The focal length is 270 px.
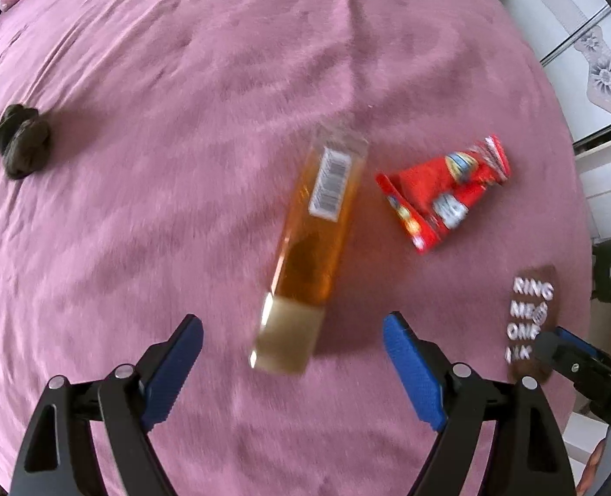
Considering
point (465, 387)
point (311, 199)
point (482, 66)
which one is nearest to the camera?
point (465, 387)

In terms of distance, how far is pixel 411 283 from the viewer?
145 mm

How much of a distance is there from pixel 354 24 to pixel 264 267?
202 millimetres

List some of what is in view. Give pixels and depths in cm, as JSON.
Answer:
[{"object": "amber bottle", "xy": [314, 256], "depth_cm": 11.5}, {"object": "pink bed", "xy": [161, 66], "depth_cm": 14.0}]

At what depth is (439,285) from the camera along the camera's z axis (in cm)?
14.7

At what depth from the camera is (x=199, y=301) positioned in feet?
0.433

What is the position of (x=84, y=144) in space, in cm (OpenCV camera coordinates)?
(-15.7, -7.4, 13.1)

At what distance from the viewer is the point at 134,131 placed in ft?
0.444

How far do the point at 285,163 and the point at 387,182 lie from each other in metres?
0.056

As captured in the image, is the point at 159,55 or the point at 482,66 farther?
the point at 482,66

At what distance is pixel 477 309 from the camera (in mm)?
149

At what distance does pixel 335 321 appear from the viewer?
13.8 cm

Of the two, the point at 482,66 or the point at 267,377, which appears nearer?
the point at 267,377

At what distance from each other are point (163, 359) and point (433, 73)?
24.7 centimetres

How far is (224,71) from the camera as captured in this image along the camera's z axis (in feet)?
0.472

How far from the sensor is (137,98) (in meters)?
0.137

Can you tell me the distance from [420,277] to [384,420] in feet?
0.302

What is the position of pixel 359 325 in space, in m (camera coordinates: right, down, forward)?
(0.030, 0.042, 0.140)
